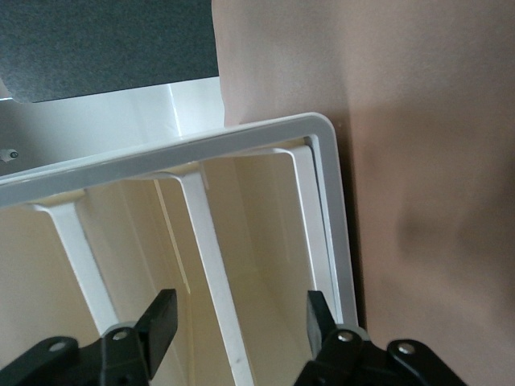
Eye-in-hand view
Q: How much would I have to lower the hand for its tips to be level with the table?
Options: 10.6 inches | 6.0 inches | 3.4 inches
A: 3.4 inches
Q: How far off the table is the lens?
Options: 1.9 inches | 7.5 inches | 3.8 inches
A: 3.8 inches
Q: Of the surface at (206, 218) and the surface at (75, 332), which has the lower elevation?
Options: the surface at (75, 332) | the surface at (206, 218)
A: the surface at (206, 218)
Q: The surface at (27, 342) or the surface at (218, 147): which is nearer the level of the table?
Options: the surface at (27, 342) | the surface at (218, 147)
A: the surface at (218, 147)
